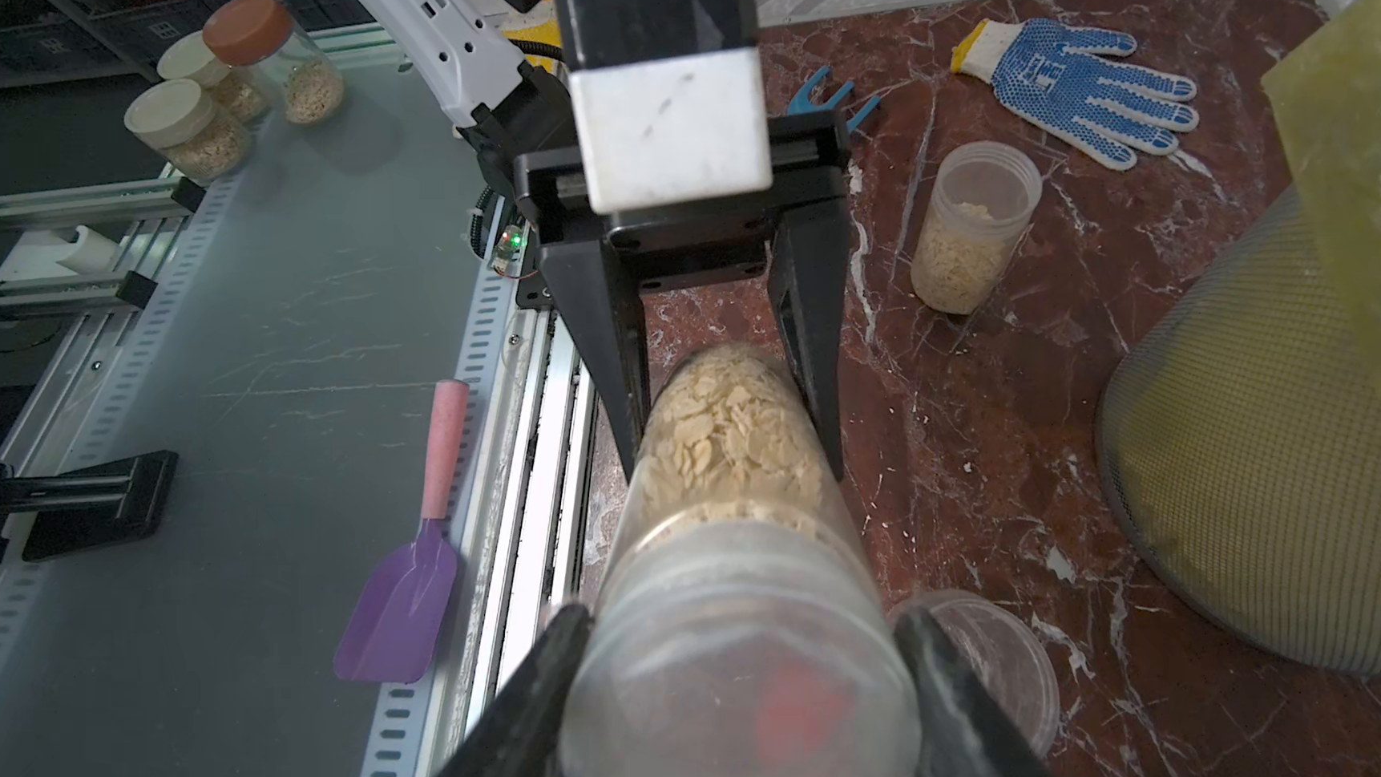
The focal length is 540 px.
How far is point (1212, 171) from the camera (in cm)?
47.4
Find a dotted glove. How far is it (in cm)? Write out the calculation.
Location: (1102, 103)
Opposite edges: (982, 22), (1174, 133)
Size in the image = √((1174 - 982)² + (133 - 22)²) = 222 px
Actual size ≈ 20.5 cm
Distance from the camera = focal length × actual size / size in the image = 540 × 20.5 / 222 = 49.9 cm
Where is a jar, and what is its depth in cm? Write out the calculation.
Location: (252, 33)
Opposite edges: (254, 85), (302, 30)
Size in the image = √((302 - 254)² + (85 - 30)²) = 73 px
Actual size ≈ 8.0 cm
Distance from the camera = focal length × actual size / size in the image = 540 × 8.0 / 73 = 59.2 cm
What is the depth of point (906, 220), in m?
0.495
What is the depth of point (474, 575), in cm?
41.3
